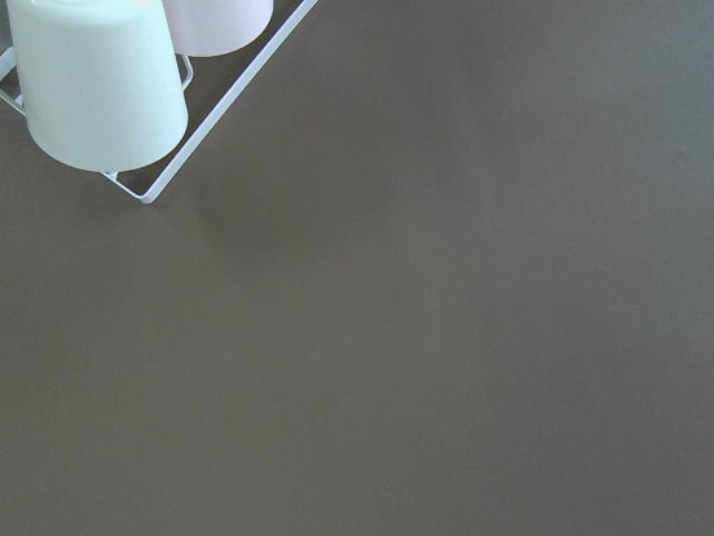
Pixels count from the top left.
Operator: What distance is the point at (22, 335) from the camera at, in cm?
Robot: 37.7 centimetres
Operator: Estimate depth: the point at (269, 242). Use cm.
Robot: 38.9 centimetres
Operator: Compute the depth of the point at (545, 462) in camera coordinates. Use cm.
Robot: 37.3 centimetres
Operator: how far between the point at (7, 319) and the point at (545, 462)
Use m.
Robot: 0.347 metres
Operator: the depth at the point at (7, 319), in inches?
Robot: 14.9 inches
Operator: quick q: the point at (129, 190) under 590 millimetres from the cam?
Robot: yes
